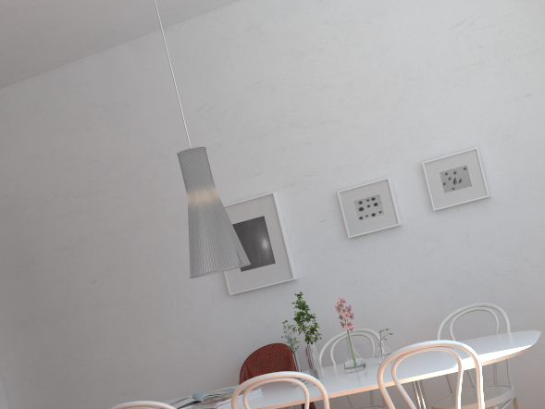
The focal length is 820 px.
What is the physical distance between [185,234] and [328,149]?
105 centimetres

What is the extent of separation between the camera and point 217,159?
4.99m

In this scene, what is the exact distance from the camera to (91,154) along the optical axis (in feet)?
17.5

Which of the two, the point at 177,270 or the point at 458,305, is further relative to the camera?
the point at 177,270

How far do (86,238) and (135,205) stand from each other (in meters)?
0.42

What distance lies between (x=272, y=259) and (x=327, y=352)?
63cm

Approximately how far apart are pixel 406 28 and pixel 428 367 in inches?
81.5

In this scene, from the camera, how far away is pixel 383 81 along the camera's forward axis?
15.1ft

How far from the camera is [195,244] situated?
3969 millimetres

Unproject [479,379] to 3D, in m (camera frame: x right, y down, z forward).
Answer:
(0.78, 0.66, 2.99)

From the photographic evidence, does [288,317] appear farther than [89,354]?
No

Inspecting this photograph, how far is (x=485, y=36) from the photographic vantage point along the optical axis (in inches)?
172

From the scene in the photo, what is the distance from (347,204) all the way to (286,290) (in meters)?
0.64

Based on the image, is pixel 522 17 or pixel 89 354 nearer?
pixel 522 17

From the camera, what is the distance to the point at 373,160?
4.61 meters

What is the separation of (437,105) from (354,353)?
4.97ft

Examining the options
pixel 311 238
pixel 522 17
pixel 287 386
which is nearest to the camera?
pixel 287 386

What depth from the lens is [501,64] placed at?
4343 millimetres

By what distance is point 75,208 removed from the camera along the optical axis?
5.38 metres

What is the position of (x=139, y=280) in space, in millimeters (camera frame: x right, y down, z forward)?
(-831, 481, 5209)

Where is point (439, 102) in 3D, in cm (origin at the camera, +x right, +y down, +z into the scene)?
(91, -56, 447)

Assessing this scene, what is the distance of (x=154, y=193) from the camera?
5.16 m

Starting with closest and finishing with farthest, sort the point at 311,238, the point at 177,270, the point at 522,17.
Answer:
the point at 522,17, the point at 311,238, the point at 177,270
